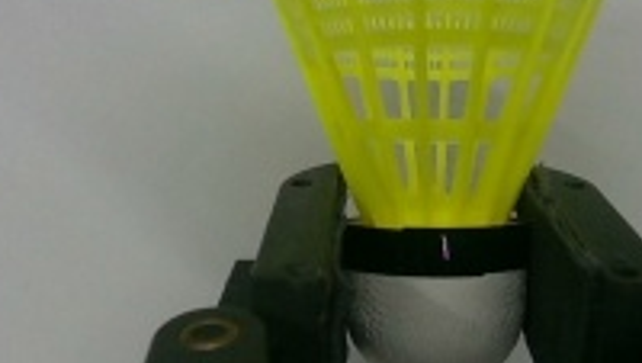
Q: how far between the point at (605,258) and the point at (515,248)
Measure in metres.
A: 0.011 metres
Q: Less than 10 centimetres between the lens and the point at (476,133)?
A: Yep
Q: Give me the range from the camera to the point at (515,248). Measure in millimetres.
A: 78 millimetres
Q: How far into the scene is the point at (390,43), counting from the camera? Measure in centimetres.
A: 6.5 centimetres
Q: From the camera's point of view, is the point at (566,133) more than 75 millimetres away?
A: Yep
